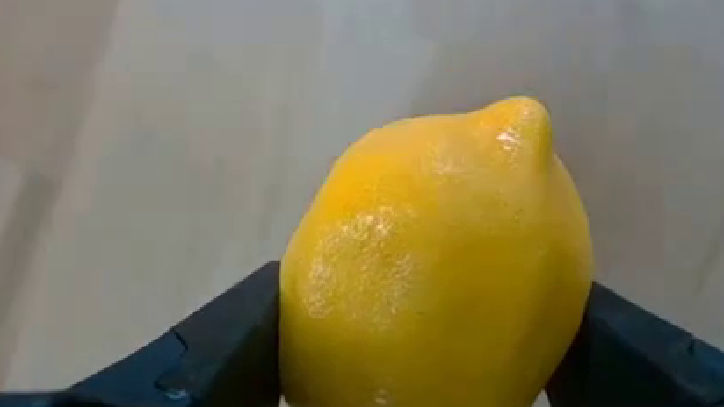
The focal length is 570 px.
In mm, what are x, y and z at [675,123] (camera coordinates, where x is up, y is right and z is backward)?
(22, 87, -156)

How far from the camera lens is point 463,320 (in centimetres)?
7.9

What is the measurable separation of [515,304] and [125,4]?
0.149 meters

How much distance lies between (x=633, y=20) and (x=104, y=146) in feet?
0.521

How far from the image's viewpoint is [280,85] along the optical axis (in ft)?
0.549

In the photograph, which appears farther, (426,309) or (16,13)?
(16,13)

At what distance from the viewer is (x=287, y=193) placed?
17.1cm

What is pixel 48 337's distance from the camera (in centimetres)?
18.6

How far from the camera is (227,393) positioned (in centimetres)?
6.9

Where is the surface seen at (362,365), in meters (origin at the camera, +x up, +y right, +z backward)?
(-0.023, 0.000, -0.080)

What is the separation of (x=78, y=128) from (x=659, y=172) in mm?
173

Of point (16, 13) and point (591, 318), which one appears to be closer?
point (591, 318)

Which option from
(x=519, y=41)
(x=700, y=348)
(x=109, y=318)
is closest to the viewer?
(x=700, y=348)

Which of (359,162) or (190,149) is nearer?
(359,162)

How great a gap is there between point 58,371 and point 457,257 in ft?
0.538

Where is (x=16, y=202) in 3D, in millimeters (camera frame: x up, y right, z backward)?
(0, -111, -181)

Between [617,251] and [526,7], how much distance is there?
7.4cm

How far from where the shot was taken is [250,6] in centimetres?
16.5

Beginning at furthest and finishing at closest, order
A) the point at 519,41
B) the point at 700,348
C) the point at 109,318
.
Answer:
the point at 109,318 > the point at 519,41 > the point at 700,348

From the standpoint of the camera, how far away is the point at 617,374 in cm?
7.8

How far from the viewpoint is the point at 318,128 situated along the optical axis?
168mm

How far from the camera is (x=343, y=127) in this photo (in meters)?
0.167

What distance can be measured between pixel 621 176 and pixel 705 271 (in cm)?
3.6
